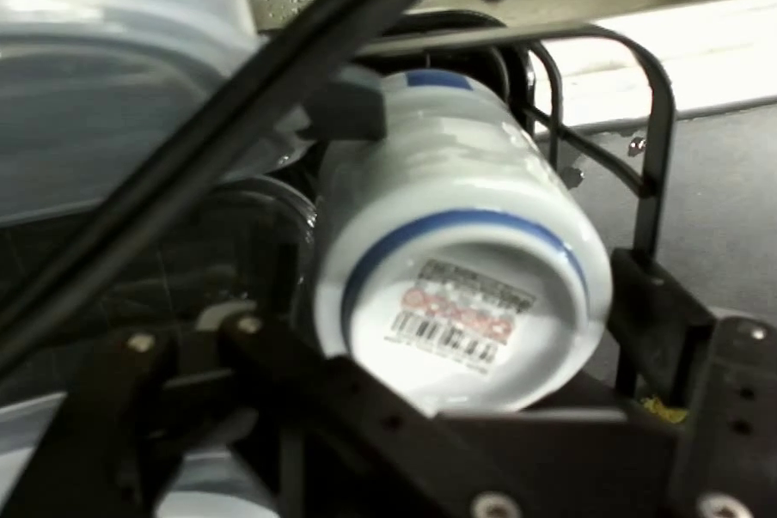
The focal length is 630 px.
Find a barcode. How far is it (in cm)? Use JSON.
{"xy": [427, 330], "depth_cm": 14.4}
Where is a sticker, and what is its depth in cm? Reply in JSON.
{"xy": [461, 308], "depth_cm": 14.2}
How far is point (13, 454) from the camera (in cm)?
13.8
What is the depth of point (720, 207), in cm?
29.5
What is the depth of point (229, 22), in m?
0.100
